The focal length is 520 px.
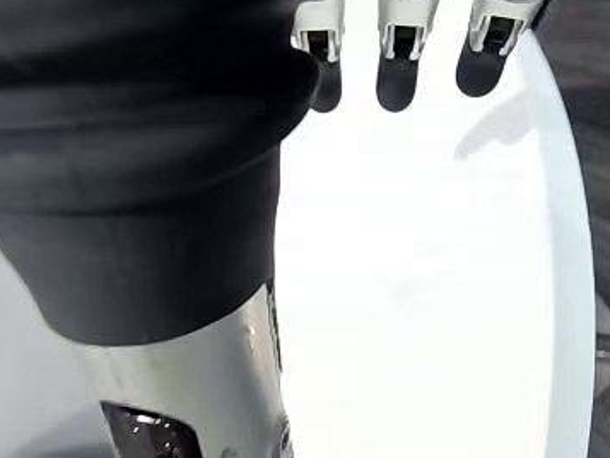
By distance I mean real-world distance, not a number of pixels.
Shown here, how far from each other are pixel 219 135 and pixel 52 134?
0.048 feet

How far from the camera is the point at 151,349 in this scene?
2.30 inches

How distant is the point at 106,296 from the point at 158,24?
2.8 centimetres

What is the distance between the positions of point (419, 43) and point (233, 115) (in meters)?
0.133

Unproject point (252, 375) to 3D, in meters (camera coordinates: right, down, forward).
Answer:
(-0.007, 0.018, 0.067)

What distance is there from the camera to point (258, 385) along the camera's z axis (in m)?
0.069

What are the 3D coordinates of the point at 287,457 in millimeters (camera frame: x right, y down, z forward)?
(-2, 35, 82)

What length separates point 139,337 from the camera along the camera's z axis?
5.7cm

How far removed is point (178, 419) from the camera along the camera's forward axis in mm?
63

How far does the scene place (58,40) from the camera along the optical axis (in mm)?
42

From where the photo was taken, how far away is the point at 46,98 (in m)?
0.046

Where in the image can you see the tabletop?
(428, 337)

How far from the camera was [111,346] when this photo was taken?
0.058 m

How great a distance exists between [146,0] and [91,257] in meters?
0.025

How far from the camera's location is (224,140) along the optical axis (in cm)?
4.9
